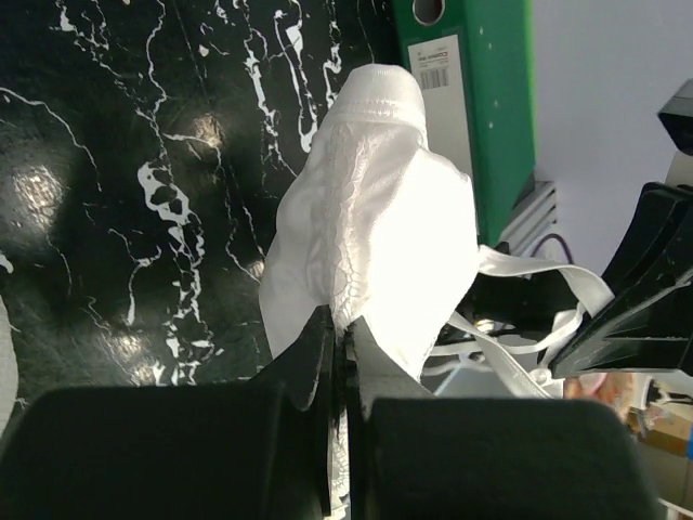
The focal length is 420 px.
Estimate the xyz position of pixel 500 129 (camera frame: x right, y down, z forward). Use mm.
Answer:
(160, -141, 442)

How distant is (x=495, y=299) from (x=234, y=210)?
1.164 feet

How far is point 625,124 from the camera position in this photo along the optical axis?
637 millimetres

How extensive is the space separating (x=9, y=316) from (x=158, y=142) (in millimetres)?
125

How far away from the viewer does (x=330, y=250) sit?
0.143 m

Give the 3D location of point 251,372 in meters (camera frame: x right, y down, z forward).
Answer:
(-0.076, 0.085, 0.331)

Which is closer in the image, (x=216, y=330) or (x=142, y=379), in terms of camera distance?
(x=142, y=379)

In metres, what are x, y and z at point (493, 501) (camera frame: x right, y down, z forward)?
(0.010, 0.016, 0.029)

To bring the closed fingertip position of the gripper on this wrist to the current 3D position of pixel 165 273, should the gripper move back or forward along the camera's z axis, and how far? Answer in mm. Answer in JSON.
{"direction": "forward", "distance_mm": 122}

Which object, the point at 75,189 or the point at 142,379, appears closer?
the point at 75,189

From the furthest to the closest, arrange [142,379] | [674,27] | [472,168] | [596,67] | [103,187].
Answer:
[596,67]
[674,27]
[472,168]
[142,379]
[103,187]

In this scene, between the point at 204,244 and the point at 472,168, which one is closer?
the point at 204,244

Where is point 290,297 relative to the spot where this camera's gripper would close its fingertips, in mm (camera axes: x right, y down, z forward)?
(-20, -7, 9)

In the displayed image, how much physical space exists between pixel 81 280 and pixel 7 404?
7.3 centimetres

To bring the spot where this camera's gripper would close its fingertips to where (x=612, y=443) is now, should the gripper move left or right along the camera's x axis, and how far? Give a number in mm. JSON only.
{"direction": "right", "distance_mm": 22}

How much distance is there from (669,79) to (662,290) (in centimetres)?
52.4

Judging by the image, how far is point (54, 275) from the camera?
22.8 cm

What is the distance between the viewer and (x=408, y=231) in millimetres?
156

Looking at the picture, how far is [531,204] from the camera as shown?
0.687 meters

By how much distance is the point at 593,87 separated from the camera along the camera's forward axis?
64.0 centimetres

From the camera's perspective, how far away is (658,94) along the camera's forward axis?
0.595 metres

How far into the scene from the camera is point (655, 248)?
23.9cm

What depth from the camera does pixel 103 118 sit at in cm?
23.5

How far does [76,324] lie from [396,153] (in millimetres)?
206

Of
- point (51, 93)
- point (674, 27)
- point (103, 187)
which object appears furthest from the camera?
point (674, 27)

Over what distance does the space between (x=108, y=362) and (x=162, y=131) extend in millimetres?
145

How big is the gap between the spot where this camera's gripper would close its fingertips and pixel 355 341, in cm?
3.9
